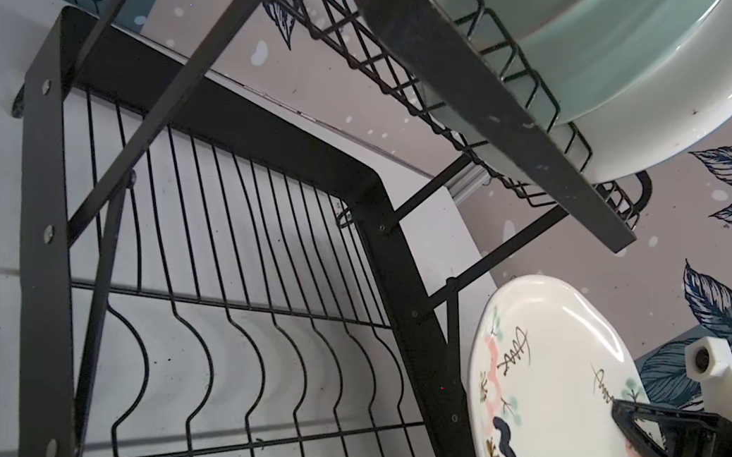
Could you check if point (137, 29) is closer to the camera than 10 inches?
=> No
What's the range from the camera to point (699, 61)? (Unit: inches)
=> The depth is 7.9 inches.
Which object lies further away from the lens, point (691, 201) or point (66, 245)?
=> It's point (691, 201).
